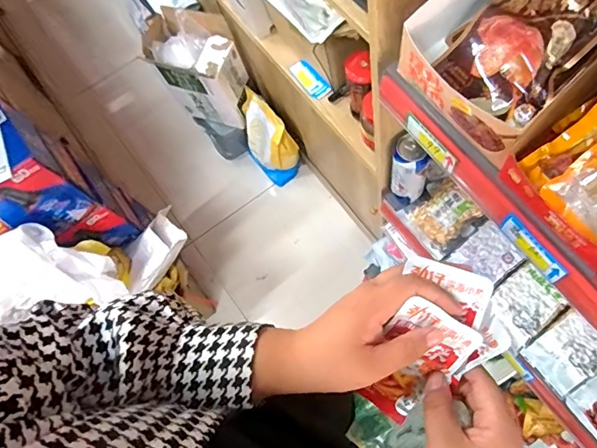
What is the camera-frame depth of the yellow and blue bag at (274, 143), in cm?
146.2
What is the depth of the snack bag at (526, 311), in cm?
81.7
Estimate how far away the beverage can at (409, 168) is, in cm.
85.0
